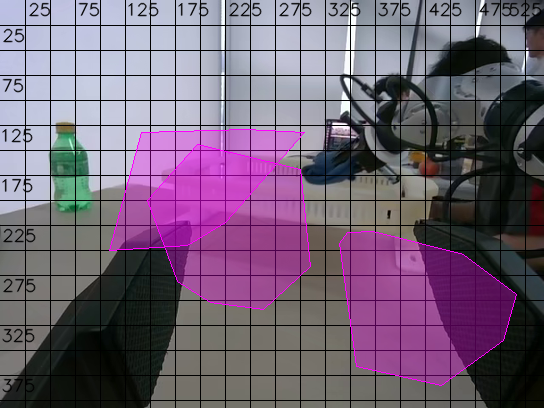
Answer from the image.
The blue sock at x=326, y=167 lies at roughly 18.6 inches from the camera.
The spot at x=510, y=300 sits 2.4 inches from the camera.
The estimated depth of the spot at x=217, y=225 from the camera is 21.2 inches.
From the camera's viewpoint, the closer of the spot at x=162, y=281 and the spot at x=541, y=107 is the spot at x=162, y=281.
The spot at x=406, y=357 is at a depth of 10.0 inches.
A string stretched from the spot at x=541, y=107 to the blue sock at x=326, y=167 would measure 9.8 inches.
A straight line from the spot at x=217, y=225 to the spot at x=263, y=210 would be 5.6 inches long.
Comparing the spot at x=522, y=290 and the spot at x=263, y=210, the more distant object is the spot at x=263, y=210.
